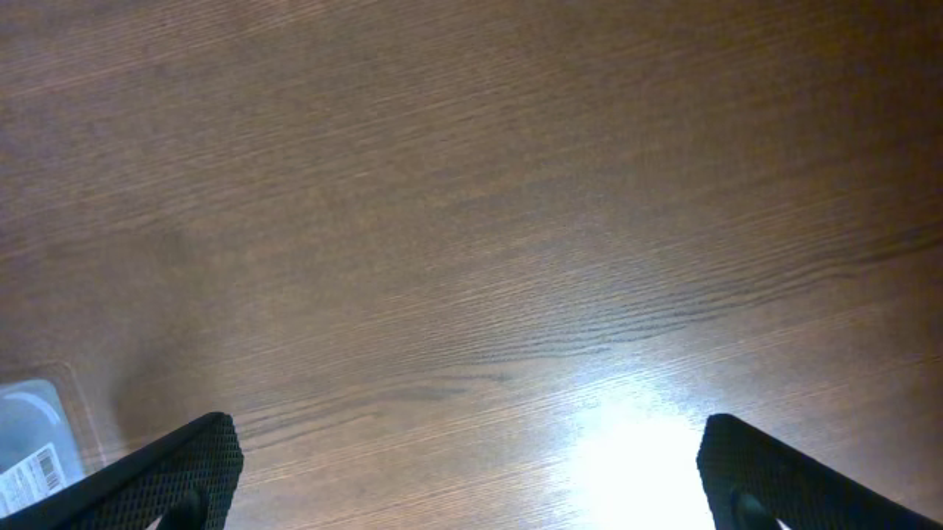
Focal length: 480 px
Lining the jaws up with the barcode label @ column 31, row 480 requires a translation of 27 centimetres left and 17 centimetres down.
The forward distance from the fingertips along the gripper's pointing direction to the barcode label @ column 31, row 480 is 14 centimetres.
